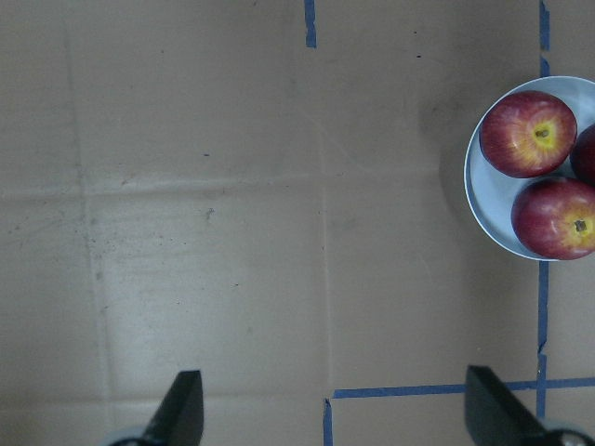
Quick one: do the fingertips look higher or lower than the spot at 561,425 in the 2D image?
higher
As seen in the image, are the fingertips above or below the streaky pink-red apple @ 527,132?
below
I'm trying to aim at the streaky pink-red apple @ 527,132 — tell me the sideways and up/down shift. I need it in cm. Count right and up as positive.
[18.3, 11.5]
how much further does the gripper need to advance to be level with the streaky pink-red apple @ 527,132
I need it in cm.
22.6
